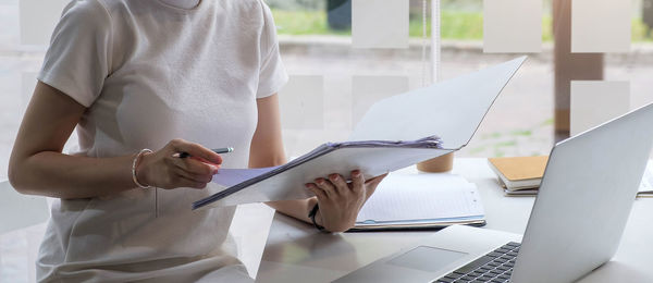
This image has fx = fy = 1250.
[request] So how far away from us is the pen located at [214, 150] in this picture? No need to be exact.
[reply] 189 centimeters.
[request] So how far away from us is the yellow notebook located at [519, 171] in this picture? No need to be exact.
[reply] 248 centimeters.
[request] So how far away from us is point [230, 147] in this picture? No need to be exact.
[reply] 219 centimeters.
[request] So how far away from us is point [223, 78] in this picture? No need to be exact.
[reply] 226 centimeters.
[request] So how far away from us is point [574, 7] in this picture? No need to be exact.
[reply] 315 centimeters.
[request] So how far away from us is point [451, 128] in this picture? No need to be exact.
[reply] 194 centimeters.
